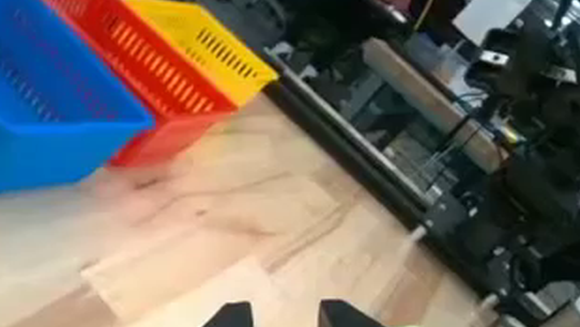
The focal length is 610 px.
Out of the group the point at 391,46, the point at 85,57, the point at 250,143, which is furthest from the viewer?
the point at 391,46

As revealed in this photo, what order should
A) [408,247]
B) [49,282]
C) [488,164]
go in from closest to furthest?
[49,282] < [408,247] < [488,164]

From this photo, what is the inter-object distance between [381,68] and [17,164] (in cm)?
180.9

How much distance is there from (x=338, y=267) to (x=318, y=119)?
0.955 ft

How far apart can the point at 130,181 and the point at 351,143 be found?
41.8 centimetres

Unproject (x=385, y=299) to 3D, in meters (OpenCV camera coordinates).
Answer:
(0.081, 0.117, 0.520)

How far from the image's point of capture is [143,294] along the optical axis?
31.7 centimetres

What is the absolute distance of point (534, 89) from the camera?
0.556 meters

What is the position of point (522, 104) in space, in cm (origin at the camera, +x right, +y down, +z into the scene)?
(21.1, -5.2, 58.5)

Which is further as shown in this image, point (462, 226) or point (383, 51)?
point (383, 51)

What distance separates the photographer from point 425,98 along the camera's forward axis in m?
1.967

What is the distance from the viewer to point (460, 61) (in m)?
2.352

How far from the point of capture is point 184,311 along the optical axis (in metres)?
0.328

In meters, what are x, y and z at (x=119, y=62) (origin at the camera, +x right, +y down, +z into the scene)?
(-0.138, -0.080, 0.489)

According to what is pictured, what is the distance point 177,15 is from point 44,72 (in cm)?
22.7

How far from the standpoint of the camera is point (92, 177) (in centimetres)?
37.1

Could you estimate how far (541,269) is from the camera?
0.707 metres

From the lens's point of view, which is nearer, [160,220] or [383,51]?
[160,220]

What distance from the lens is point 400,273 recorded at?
0.591 metres

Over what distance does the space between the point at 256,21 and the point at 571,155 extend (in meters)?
4.130

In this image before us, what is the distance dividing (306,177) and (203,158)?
15.1 cm

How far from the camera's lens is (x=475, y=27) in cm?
239.0

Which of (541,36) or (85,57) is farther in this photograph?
(541,36)
